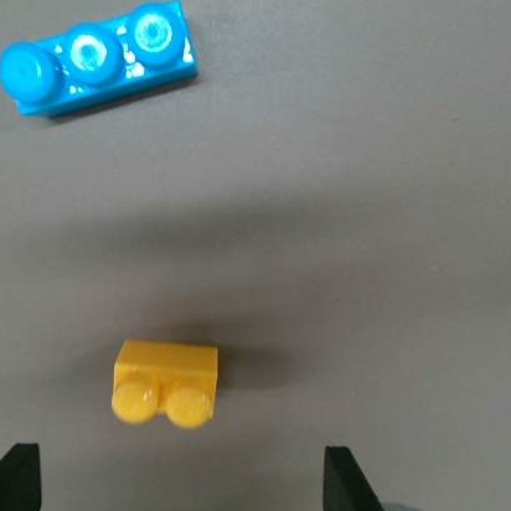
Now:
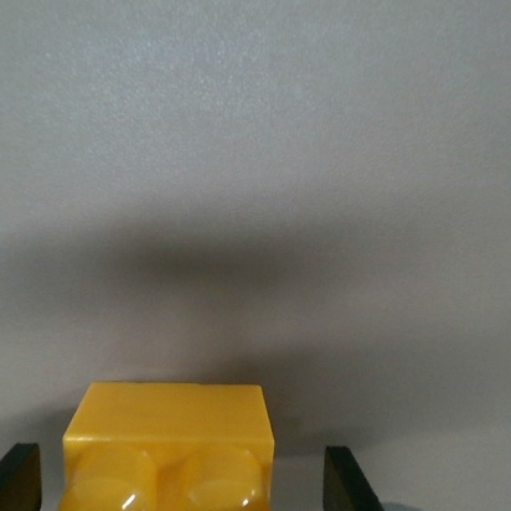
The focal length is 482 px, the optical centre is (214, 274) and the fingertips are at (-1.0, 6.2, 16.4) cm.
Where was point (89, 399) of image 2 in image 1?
[126, 347]
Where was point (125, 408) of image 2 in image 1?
[144, 353]
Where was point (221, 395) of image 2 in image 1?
[194, 350]
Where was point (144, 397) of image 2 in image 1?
[153, 348]
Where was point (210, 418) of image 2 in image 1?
[187, 361]
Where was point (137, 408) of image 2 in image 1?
[150, 354]
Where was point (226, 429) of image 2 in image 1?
[194, 367]
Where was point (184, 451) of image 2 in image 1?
[172, 376]
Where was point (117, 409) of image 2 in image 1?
[140, 353]
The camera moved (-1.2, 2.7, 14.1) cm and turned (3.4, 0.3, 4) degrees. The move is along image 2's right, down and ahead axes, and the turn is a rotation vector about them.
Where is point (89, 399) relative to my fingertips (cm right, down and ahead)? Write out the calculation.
In image 1: (126, 347)
Lens distortion: small
With the camera's turn undone = (126, 347) rotated by (-3.4, -0.3, -4) degrees = (129, 383)
Shift in x = 129 - 89 = 40 px
Pixels from centre = 129 - 214 = -85 px
Depth = (focal length * move right - pixels from centre * move ahead) / shift = (482 * (-1.2) - (-85) * 14.1) / 40 = (-578.4 - (-1198.5)) / 40 = 620.1 / 40 = 15.5 cm
Right of the camera = (x - centre x) * depth / focal length = (89 - 214) * 15.5 / 482 = -4.0 cm
Down from the camera = (y - centre y) * depth / focal length = (399 - 274) * 15.5 / 482 = 4.0 cm
Offset = (right, down, depth) - fingertips = (-4.0, 4.0, 15.5) - (-1.0, 6.2, 16.4) = (-3.0, -2.2, -0.9) cm
Is that point where the fingertips would close? no
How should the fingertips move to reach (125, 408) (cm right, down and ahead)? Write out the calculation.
In image 1: (144, 353)
Lens distortion: small
With the camera's turn undone = (144, 353) rotated by (-3.4, -0.3, -4) degrees = (147, 388)
Shift in x = 147 - 125 = 22 px
Pixels from centre = 147 - 214 = -67 px
Depth = (focal length * move right - pixels from centre * move ahead) / shift = (482 * (-1.2) - (-67) * 14.1) / 22 = (-578.4 - (-944.7)) / 22 = 366.3 / 22 = 16.7 cm
Right of the camera = (x - centre x) * depth / focal length = (125 - 214) * 16.7 / 482 = -3.1 cm
Down from the camera = (y - centre y) * depth / focal length = (408 - 274) * 16.7 / 482 = 4.6 cm
Offset = (right, down, depth) - fingertips = (-3.1, 4.6, 16.7) - (-1.0, 6.2, 16.4) = (-2.1, -1.6, 0.3) cm
Is that point where the fingertips would close? maybe
